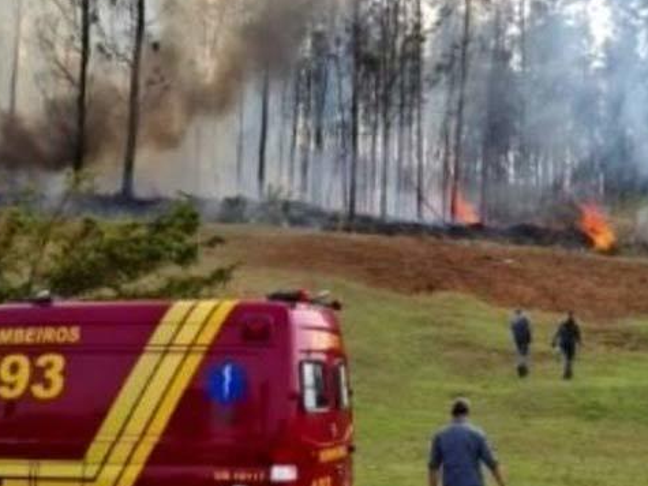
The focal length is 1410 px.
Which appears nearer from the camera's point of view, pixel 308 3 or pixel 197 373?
pixel 197 373

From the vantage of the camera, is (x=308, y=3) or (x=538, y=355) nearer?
(x=538, y=355)

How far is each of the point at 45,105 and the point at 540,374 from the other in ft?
136

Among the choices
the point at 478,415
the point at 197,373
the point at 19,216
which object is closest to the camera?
the point at 197,373

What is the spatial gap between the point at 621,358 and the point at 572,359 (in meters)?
4.46

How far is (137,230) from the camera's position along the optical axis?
22.5 metres

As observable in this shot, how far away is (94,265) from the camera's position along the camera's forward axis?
71.9 feet

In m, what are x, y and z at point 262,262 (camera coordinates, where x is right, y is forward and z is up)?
(-1.98, 45.60, -0.64)

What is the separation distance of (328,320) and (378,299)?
30595 millimetres

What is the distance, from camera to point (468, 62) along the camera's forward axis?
7932cm

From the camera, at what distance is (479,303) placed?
45152mm

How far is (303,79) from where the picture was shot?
75273 millimetres

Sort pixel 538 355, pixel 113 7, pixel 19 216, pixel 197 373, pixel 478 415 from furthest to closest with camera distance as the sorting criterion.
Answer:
pixel 113 7 → pixel 538 355 → pixel 478 415 → pixel 19 216 → pixel 197 373

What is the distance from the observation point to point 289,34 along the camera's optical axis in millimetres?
70919

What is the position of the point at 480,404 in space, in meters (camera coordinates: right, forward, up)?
(3.28, 29.63, -3.38)

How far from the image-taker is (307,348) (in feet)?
39.8

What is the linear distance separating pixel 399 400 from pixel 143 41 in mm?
40389

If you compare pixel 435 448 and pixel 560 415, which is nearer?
pixel 435 448

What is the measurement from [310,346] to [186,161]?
60224 mm

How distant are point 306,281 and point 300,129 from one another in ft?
117

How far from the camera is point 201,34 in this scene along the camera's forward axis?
2808 inches

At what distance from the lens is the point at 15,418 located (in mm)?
12370

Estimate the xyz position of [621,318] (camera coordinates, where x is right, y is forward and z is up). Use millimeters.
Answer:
(9381, 44666, -2386)
